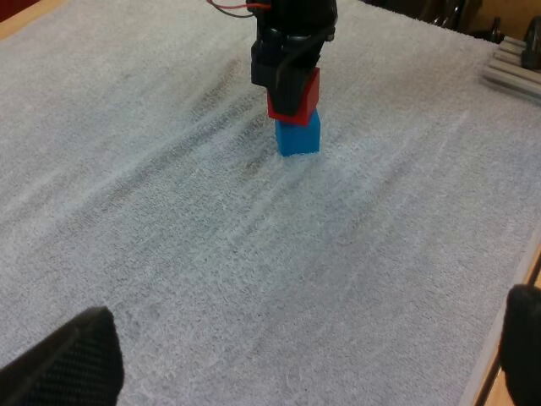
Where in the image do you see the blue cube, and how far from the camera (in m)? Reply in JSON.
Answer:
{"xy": [297, 138], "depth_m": 0.459}

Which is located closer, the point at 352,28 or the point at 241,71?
the point at 241,71

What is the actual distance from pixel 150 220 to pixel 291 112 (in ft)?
0.477

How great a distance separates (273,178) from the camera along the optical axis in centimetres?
45.2

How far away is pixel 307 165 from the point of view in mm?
462

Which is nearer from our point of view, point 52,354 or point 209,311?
point 52,354

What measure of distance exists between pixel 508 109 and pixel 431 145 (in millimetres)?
97

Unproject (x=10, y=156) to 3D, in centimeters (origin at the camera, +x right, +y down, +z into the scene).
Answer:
(-24.4, -5.1, 46.8)

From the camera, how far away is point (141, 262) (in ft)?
1.307

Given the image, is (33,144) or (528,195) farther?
(33,144)

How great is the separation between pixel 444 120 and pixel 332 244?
0.610 feet

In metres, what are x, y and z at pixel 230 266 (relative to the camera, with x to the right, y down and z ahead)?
(-0.039, 0.041, 0.396)

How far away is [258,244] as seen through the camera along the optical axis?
0.409 meters

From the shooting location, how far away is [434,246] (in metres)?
0.406

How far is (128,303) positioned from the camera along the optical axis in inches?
14.83

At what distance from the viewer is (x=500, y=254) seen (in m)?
0.402

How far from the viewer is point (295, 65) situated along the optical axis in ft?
1.301

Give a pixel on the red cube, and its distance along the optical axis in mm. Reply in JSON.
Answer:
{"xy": [310, 98], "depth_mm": 426}

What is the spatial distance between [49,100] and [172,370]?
12.55 inches
